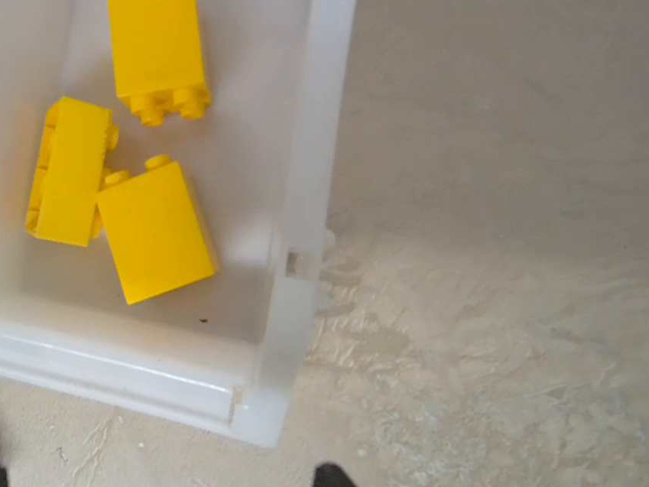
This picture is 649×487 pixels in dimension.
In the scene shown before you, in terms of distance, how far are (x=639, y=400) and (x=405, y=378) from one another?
0.074 meters

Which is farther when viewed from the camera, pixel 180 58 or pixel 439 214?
pixel 439 214

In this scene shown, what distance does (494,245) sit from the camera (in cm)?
21.6

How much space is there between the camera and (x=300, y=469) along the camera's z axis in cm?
20.8

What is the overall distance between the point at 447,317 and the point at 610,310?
5.2 centimetres

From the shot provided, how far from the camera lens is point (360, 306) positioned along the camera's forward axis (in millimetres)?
211

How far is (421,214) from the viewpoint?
0.214 m

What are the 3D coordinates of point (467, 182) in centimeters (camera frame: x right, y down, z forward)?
(4.9, -2.2, 21.6)

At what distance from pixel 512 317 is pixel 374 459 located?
0.069m

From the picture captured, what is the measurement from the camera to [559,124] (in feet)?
0.721

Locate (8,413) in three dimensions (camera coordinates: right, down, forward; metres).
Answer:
(-0.132, 0.069, 0.196)

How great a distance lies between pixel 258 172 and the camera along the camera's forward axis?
0.206 meters

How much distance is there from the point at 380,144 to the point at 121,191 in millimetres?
101

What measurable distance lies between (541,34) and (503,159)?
0.046m

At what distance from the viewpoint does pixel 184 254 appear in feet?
0.561

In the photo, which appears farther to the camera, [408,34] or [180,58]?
[408,34]

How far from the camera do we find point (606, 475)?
0.717 feet

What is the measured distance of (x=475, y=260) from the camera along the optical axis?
0.707 feet

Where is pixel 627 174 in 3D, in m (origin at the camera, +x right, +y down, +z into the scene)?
(0.099, -0.024, 0.221)

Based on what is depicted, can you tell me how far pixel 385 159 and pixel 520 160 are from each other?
0.151ft
